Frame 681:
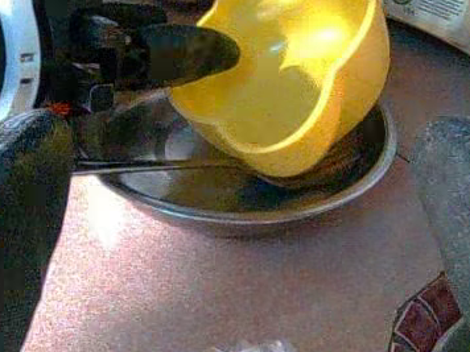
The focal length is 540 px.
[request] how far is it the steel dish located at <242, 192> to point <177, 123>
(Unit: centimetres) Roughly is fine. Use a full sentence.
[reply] The distance from the steel dish located at <242, 192> to point <177, 123> is 6cm.
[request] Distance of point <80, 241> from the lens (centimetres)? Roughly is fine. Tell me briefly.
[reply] From the lens, point <80, 241> is about 23cm away.
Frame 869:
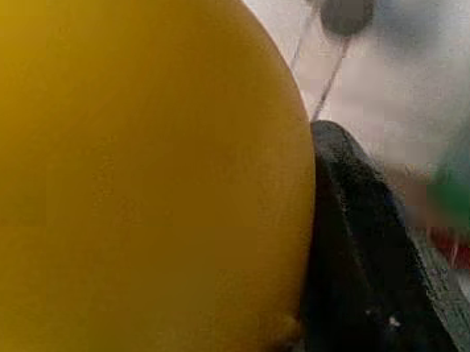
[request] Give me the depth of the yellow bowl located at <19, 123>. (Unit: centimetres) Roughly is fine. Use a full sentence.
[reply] The yellow bowl located at <19, 123> is at a depth of 5cm.
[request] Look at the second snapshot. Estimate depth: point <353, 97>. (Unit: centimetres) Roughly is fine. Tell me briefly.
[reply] Along the camera's viewing axis, point <353, 97> is 33cm out.
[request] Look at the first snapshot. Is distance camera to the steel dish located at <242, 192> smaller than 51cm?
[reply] yes
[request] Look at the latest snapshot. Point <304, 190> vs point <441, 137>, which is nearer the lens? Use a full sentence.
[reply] Comparing how far point <304, 190> and point <441, 137> are from the camera, the nearer is point <304, 190>.
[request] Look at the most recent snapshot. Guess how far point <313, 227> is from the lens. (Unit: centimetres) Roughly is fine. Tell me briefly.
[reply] In camera coordinates, point <313, 227> has a depth of 7cm.
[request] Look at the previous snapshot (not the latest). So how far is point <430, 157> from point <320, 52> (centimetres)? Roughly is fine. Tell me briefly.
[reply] distance from point <430, 157> to point <320, 52> is roughly 19cm
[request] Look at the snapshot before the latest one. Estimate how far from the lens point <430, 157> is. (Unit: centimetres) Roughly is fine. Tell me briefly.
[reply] The scene depth at point <430, 157> is 10cm.
